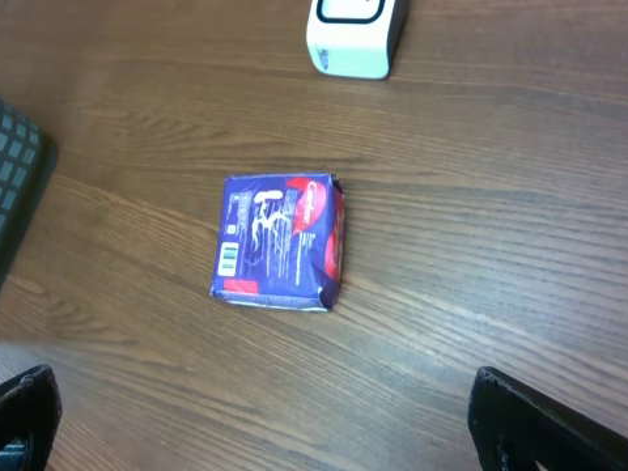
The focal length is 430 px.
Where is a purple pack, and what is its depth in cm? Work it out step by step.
Location: (281, 224)
Edges: (273, 306), (284, 174)
Span in pixels = √((284 − 273)² + (306 − 174)²) = 132 px
Physical span ≈ 12.9 cm
Distance from the camera = focal length × physical span / span in pixels = 430 × 12.9 / 132 = 42.0 cm
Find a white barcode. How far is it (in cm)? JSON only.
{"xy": [229, 250], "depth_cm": 42.8}
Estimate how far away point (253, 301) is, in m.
0.420
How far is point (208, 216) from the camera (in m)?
0.518
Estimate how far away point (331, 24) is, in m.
0.439
